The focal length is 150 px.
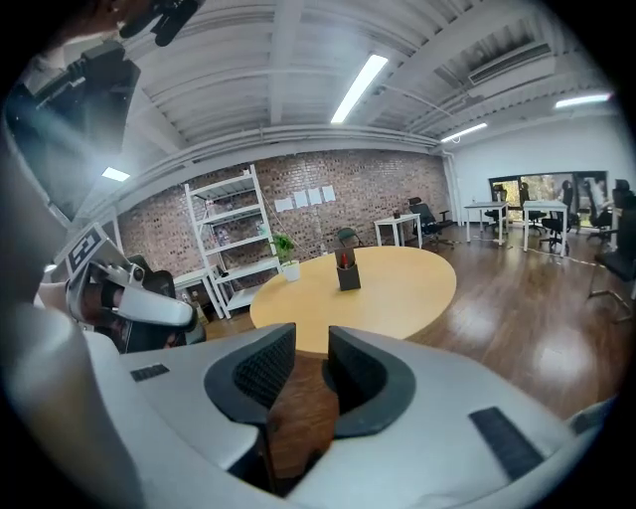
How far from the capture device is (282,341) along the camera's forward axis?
8.8 centimetres

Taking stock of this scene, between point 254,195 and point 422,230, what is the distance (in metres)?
3.125

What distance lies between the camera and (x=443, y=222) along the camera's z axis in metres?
2.316

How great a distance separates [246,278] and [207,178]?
1806 mm

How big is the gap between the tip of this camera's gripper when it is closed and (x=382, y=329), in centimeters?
29.8

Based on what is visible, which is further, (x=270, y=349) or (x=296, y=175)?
(x=296, y=175)

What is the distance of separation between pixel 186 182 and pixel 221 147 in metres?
0.873

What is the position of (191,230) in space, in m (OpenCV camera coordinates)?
(-2.066, -0.397, 2.007)

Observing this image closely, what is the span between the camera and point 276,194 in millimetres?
2292

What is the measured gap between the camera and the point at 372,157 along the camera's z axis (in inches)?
104.70

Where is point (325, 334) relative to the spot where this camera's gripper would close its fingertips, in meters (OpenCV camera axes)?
(0.028, 0.155, 0.253)

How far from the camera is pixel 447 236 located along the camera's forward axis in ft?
8.791

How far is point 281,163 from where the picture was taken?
2.239m

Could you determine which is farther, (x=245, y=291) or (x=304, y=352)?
(x=245, y=291)

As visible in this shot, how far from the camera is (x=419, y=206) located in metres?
2.603

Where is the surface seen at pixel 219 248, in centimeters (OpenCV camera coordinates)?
(-125.6, -8.1, 171.0)

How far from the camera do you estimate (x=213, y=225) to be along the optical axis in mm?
2082

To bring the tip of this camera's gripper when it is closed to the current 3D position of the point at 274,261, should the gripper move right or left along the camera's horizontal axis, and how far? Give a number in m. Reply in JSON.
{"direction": "left", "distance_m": 0.564}

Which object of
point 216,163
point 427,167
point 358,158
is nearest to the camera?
point 216,163

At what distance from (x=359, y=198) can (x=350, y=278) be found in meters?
2.505

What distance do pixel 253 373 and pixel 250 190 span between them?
2.558 meters

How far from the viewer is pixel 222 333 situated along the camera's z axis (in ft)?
4.992

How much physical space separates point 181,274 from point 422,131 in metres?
5.528

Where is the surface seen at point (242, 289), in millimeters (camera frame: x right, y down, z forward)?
(-1254, 599, 2334)

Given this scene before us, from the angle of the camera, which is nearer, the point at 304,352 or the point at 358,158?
the point at 304,352

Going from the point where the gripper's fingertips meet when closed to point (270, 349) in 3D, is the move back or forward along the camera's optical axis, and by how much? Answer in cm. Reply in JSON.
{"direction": "back", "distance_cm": 3.1}

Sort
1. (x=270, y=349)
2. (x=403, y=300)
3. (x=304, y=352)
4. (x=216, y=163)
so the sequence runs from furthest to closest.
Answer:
1. (x=216, y=163)
2. (x=403, y=300)
3. (x=304, y=352)
4. (x=270, y=349)
